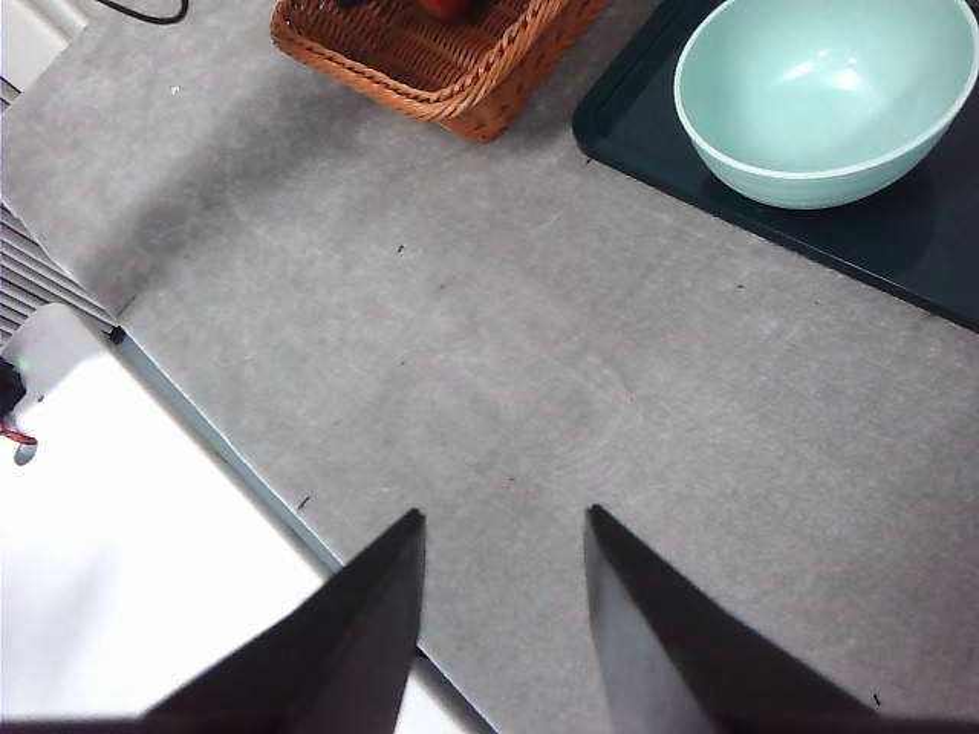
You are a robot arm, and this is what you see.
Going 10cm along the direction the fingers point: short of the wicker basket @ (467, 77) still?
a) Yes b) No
a)

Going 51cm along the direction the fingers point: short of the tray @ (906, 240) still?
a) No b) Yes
a)

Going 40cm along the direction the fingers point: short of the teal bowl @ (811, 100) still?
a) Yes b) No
b)

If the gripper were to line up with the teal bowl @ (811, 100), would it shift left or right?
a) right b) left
a)

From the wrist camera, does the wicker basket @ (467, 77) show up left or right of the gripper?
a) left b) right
a)

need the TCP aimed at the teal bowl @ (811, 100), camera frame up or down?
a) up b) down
a)

